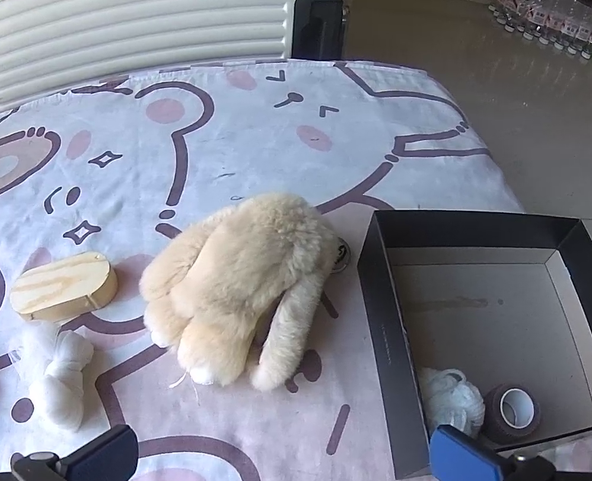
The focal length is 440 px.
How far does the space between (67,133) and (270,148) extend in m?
0.245

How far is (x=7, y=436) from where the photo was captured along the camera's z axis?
261 millimetres

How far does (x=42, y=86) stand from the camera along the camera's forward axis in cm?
51.0

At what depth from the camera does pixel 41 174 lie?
0.432 m

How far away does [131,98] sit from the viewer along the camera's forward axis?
1.653 feet

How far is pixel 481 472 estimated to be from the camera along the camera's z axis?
9.3 centimetres

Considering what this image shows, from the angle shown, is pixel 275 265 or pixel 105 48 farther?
pixel 105 48

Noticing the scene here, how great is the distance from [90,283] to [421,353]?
26.2 cm

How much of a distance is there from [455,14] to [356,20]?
0.383 metres

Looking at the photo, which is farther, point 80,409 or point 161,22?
point 161,22

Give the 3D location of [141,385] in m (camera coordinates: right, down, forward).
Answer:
(-0.112, 0.102, 0.294)

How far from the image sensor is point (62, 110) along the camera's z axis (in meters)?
0.495

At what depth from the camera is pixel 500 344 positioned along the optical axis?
1.084 feet

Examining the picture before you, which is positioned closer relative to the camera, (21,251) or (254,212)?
(254,212)

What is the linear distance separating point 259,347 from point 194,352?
0.043 metres

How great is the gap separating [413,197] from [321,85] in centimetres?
20.3

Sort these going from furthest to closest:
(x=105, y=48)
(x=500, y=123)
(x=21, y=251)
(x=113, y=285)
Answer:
(x=500, y=123) > (x=105, y=48) > (x=21, y=251) > (x=113, y=285)

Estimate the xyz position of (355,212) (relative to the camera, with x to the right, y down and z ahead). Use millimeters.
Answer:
(54, -27, 406)

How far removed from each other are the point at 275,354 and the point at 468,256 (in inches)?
7.80

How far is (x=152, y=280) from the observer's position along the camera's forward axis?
0.301m

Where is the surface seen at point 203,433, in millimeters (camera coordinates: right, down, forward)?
(-64, 130, 276)

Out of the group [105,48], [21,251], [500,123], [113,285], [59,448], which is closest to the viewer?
[59,448]

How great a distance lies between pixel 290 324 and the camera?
283mm
